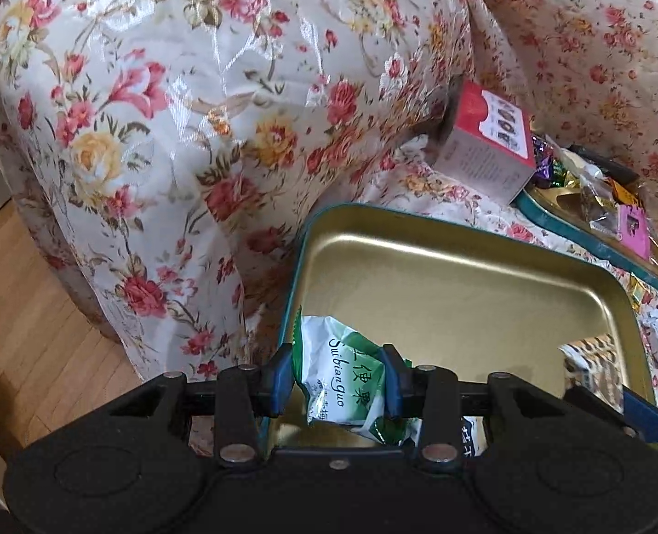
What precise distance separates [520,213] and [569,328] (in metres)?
0.142

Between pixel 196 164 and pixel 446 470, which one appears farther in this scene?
pixel 196 164

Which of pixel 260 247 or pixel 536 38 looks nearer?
pixel 260 247

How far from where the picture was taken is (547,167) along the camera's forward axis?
32.2 centimetres

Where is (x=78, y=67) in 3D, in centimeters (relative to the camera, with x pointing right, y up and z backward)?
(-9.9, 7.8, -9.0)

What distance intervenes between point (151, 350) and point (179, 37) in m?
0.147

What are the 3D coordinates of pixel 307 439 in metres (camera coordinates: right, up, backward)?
(-0.013, -0.097, -0.176)

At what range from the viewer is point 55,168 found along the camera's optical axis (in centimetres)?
10.4

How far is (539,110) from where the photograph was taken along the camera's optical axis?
39.7 cm

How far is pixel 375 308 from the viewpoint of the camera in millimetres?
235

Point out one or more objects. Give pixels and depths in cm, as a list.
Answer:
- gold tray (452, 276): 26.1 cm
- green-and-white packet (344, 377): 13.2 cm

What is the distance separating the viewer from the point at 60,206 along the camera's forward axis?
117mm

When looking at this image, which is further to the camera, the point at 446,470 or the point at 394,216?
the point at 394,216

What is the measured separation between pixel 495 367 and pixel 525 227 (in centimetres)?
17.3

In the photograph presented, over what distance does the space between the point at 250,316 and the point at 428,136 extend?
303 mm

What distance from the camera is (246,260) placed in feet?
0.669

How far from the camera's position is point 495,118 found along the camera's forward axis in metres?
0.325

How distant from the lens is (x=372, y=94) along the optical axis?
0.188 m
